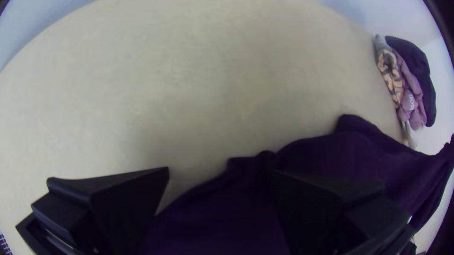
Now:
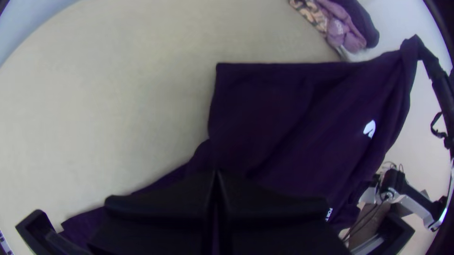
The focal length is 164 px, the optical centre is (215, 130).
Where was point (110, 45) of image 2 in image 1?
[213, 94]
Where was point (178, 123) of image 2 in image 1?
hidden
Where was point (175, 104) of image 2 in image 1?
hidden
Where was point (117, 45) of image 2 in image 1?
[226, 98]
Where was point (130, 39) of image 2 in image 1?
[247, 94]
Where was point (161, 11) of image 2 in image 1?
[285, 54]
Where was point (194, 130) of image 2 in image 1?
hidden
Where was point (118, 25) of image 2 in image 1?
[223, 56]
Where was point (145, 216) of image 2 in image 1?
on the gripper
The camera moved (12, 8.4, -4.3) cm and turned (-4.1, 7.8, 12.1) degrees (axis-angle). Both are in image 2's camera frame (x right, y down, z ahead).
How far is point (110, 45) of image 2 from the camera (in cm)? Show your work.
In image 1: (213, 94)
Lens distortion: too large to triangulate
Depth by eye ≈ 17.1 cm
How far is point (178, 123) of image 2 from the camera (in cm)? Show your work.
In image 1: hidden, so can't triangulate
Depth by eye ≈ 18.7 cm
